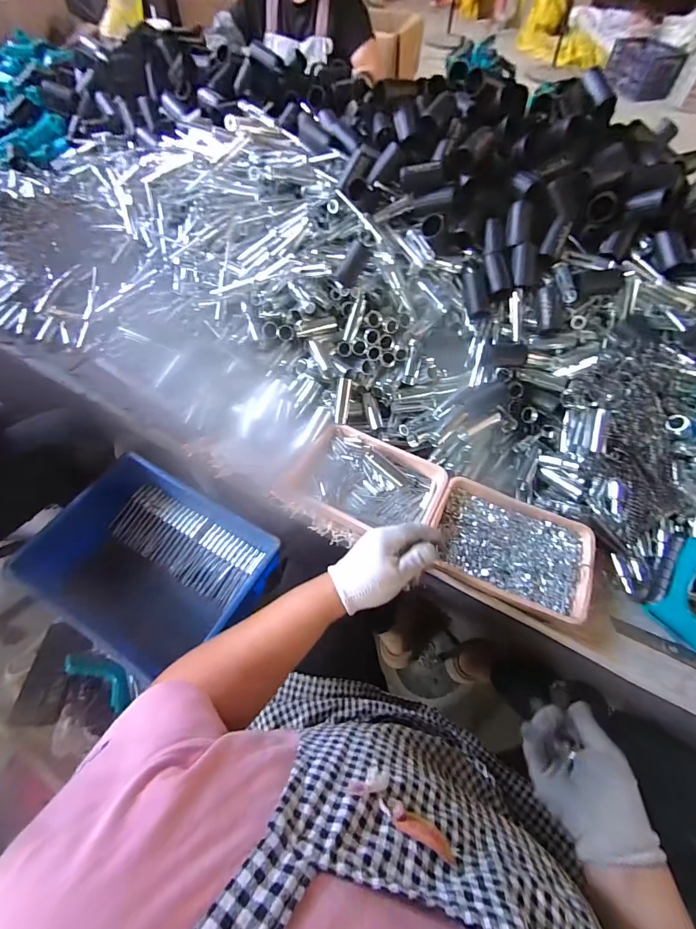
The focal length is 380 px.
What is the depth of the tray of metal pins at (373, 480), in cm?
56.0
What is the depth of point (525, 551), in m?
0.493
